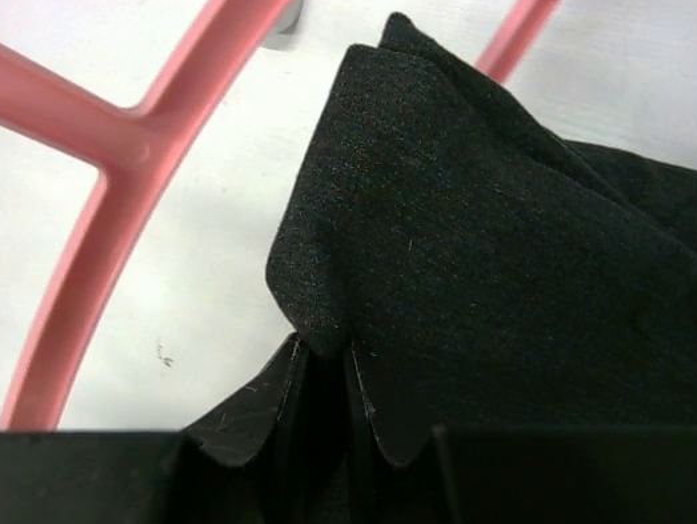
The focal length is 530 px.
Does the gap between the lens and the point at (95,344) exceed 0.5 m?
No.
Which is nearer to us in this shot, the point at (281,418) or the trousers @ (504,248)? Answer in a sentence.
Looking at the point at (281,418) and the trousers @ (504,248), the camera sits closer to the point at (281,418).
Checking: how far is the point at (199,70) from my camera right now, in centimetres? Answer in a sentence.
The point at (199,70) has a depth from the camera of 11.9 cm.
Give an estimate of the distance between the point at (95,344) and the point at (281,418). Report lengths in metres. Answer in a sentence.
Measured point to point, the point at (95,344) and the point at (281,418) are 0.362 m apart.
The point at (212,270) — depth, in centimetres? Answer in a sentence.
Seen from the camera, the point at (212,270) lies at a depth of 35.6 cm.
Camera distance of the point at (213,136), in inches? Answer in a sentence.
The point at (213,136) is at a depth of 13.9 in.
